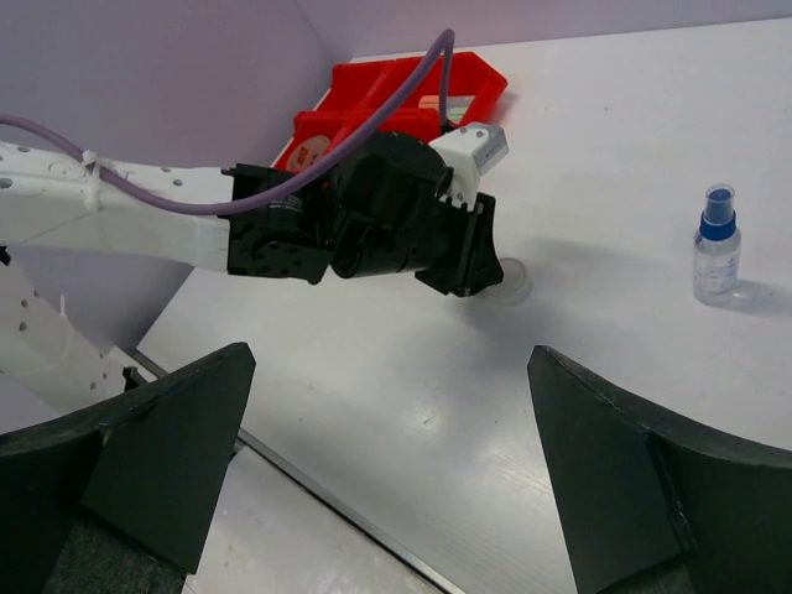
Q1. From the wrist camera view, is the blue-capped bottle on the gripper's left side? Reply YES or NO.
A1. NO

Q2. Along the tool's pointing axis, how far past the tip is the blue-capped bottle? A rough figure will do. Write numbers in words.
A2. eighteen centimetres

